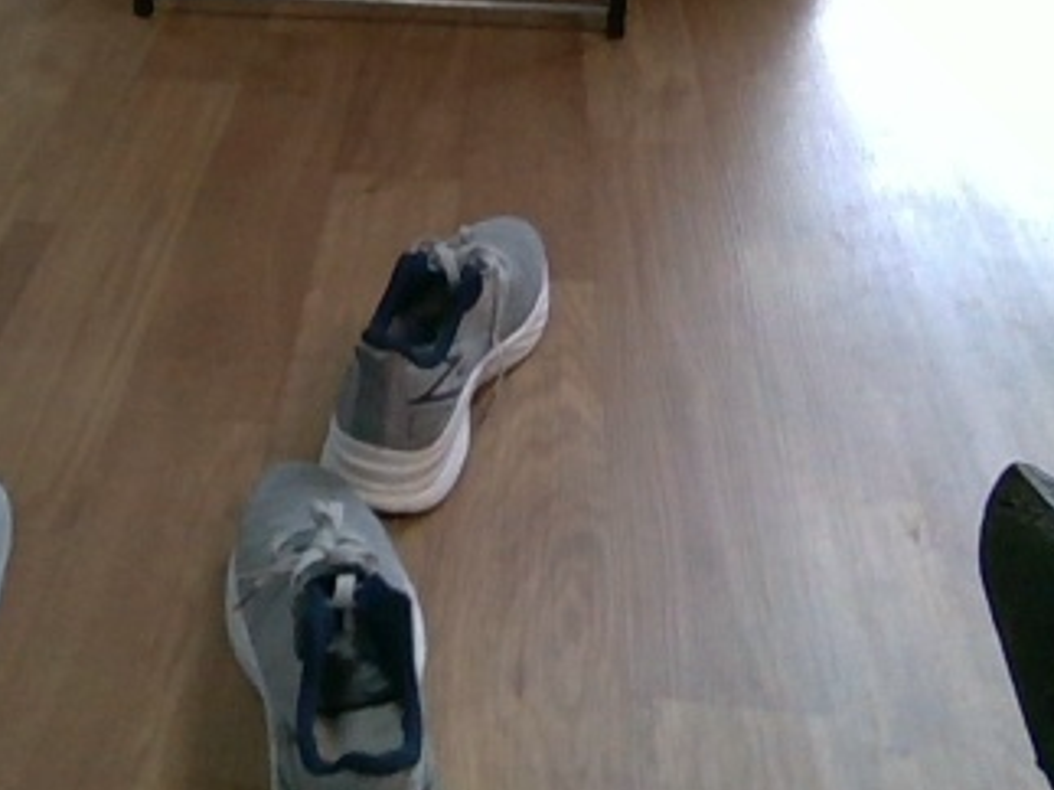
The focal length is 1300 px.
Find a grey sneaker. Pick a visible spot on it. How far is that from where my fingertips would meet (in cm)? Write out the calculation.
Where the fingertips would meet: pixel (442, 497), depth ≈ 10.0 cm
Grey sneaker: pixel (321, 605), depth ≈ 53.2 cm
Ahead = object depth − fingertip depth = 53.2 − 10.0 = 43.2 cm
Right of the fingertips ≈ -1.6 cm
Down from the fingertips ≈ 14.2 cm
Distance = √(ahead² + right² + down²) = √(43.2² + (-1.6)² + 14.2²) = 45.5 cm
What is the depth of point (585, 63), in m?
1.258
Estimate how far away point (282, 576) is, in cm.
58.5
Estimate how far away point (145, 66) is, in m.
1.256
